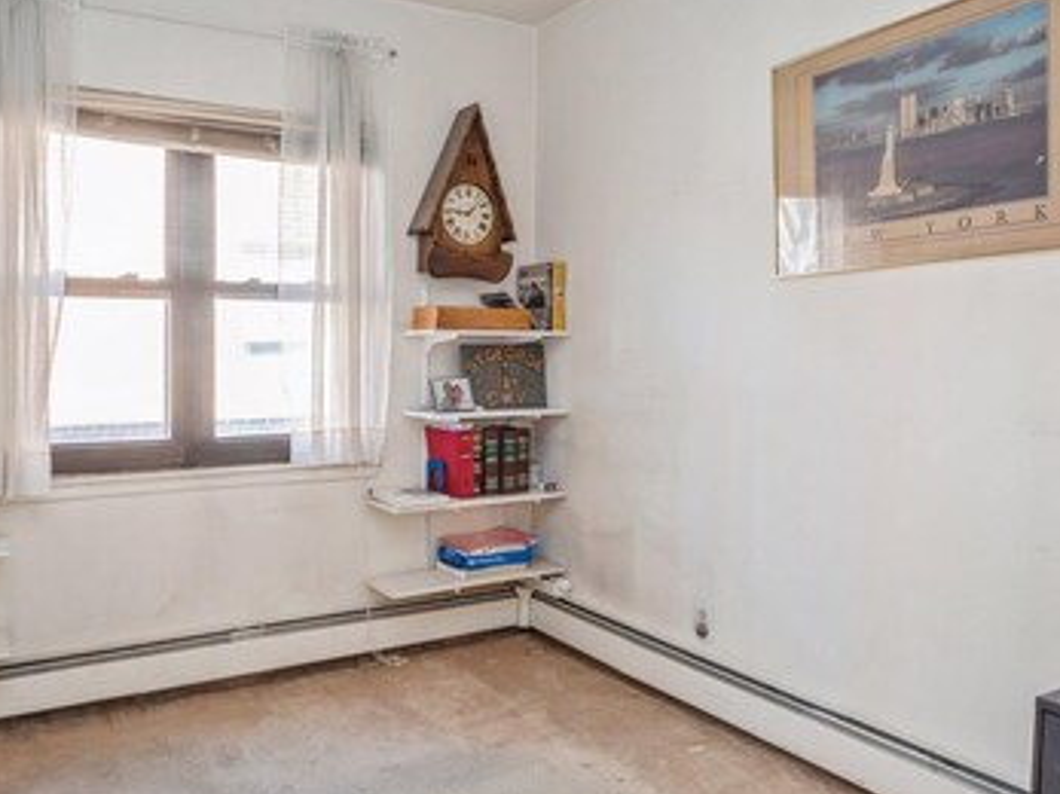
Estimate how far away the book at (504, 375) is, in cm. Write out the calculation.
Edges: (460, 372), (547, 372)
Physical span ≈ 37.4 cm
Span in pixels = 547 - 460 = 87 px
Focal length ≈ 960 px
Distance from the camera = focal length · physical span / span in pixels = 960 · 37.4 / 87 = 412.7 cm
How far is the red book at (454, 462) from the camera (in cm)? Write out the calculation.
Edges: (453, 426), (453, 498)
Physical span ≈ 29.9 cm
Span in pixels = 498 - 426 = 72 px
Distance from the camera = focal length · physical span / span in pixels = 960 · 29.9 / 72 = 398.7 cm
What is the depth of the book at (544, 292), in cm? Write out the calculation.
Edges: (542, 261), (542, 331)
Physical span ≈ 29.9 cm
Span in pixels = 331 - 261 = 70 px
Distance from the camera = focal length · physical span / span in pixels = 960 · 29.9 / 70 = 410.1 cm
